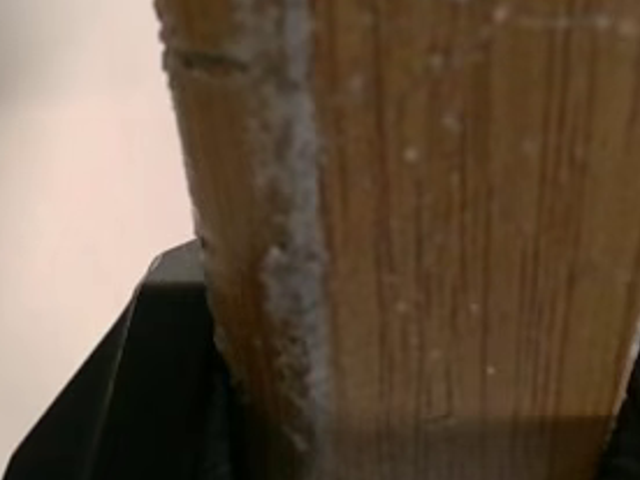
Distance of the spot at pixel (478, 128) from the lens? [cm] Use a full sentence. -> Along the camera's viewing axis, the spot at pixel (478, 128) is 5.3 centimetres out.
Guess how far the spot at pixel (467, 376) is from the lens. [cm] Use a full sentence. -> Seen from the camera, the spot at pixel (467, 376) lies at a depth of 6.1 centimetres.
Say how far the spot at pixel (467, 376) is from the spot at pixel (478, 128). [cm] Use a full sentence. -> The distance from the spot at pixel (467, 376) to the spot at pixel (478, 128) is 1.8 centimetres.
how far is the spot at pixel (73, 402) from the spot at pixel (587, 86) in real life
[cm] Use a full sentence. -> The spot at pixel (73, 402) lies at a distance from the spot at pixel (587, 86) of about 4.2 centimetres.
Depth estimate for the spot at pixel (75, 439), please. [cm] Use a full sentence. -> In camera coordinates, the spot at pixel (75, 439) has a depth of 6.3 centimetres.
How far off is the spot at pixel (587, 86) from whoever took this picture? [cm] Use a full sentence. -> Measured from the camera, the spot at pixel (587, 86) is 5.2 centimetres away.
